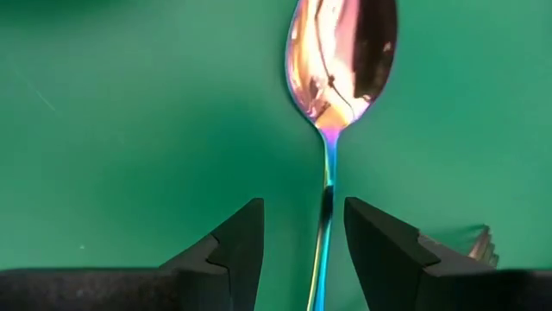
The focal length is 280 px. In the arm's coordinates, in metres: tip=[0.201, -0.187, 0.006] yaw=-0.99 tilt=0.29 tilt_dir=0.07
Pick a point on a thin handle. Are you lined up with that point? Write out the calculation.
Thin handle: pixel (326, 199)
Going straight down, the gripper lands at: (296, 195)
Offset right in the picture ≈ 0.013 m
Offset up in the picture ≈ -0.002 m
Picture right, in the arm's axes = (cos(yaw), sin(yaw)) = (cos(-0.99), sin(-0.99)) = (0.549, -0.836)
Picture up, in the arm's axes = (-sin(yaw), cos(yaw)) = (0.836, 0.549)
Move = offset right × picture right + offset up × picture up = 0.013 × (0.549, -0.836) + (-0.002) × (0.836, 0.549) = (0.005, -0.012) m
Goal = tip + move = (0.201, -0.187) + (0.005, -0.012) = (0.206, -0.199) m
Length of the move = √(0.005² + (-0.012)²) = 0.013 m
Lined up (within 0.02 m)? 0.013 < 0.02, so yes
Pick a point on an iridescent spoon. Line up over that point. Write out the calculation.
Iridescent spoon: pixel (340, 60)
Going straight down, the gripper lands at: (296, 195)
Offset right in the picture ≈ 0.015 m
Offset up in the picture ≈ 0.056 m
Picture right, in the arm's axes = (cos(yaw), sin(yaw)) = (cos(-0.99), sin(-0.99)) = (0.549, -0.836)
Picture up, in the arm's axes = (-sin(yaw), cos(yaw)) = (0.836, 0.549)
Move = offset right × picture right + offset up × picture up = 0.015 × (0.549, -0.836) + 0.056 × (0.836, 0.549) = (0.055, 0.018) m
Goal = tip + move = (0.201, -0.187) + (0.055, 0.018) = (0.256, -0.169) m
Length of the move = √(0.055² + 0.018²) = 0.058 m
Already lined up (within 0.02 m)? 0.058 ≥ 0.02, so no
